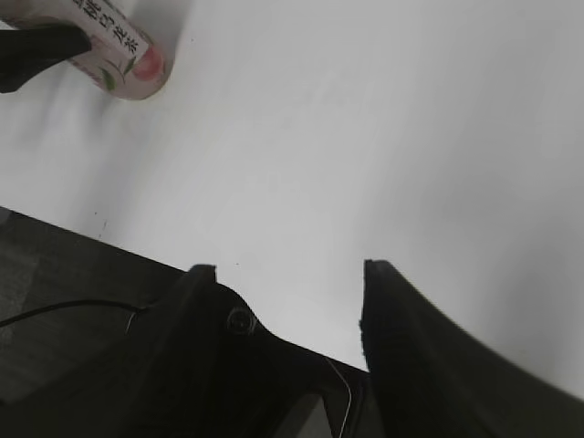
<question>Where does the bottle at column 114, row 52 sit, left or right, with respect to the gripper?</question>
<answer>left</answer>
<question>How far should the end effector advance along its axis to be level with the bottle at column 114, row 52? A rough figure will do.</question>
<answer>around 0.27 meters</answer>
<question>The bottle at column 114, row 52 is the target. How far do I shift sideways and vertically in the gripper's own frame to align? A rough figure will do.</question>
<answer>0.13 meters to the left / 0.03 meters up</answer>
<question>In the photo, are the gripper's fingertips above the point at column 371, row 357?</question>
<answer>yes</answer>
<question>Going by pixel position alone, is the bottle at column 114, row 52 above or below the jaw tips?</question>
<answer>above</answer>
